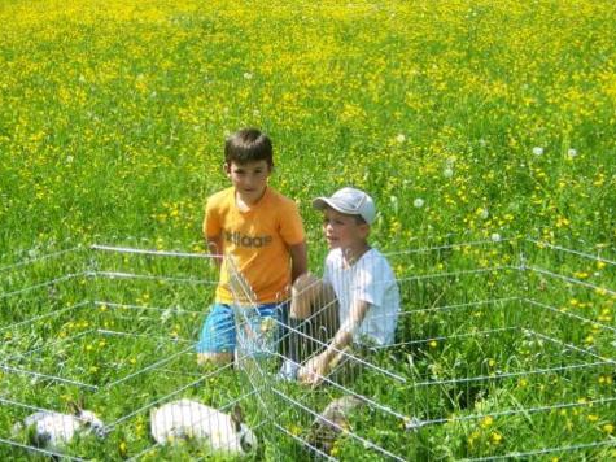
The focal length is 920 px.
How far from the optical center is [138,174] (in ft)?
21.4

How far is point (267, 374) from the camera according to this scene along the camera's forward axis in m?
3.25

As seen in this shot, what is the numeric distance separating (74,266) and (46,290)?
332mm

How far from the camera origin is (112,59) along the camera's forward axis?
453 inches

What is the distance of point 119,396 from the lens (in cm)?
363

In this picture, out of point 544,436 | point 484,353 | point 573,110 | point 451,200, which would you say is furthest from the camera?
point 573,110

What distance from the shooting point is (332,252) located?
4127 mm

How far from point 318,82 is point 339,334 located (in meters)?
5.79

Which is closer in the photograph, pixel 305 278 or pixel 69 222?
pixel 305 278

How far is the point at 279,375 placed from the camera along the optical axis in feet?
11.6

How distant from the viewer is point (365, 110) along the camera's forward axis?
7.89m

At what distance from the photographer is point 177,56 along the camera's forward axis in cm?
1133

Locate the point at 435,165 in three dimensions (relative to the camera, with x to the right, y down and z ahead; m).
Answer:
(0.85, -0.44, 6.14)

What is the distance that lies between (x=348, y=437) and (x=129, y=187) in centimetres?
350

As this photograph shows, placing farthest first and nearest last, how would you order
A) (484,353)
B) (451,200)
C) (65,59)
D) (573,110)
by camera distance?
(65,59) → (573,110) → (451,200) → (484,353)

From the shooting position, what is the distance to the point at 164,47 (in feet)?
39.6

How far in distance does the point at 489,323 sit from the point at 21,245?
2725mm

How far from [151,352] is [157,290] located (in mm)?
566

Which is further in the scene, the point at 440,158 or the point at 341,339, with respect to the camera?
the point at 440,158

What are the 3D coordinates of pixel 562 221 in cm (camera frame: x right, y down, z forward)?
(136, -5, 496)

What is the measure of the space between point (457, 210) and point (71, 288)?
7.52ft

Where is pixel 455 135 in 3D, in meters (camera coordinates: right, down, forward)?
(1.12, -0.72, 7.00)
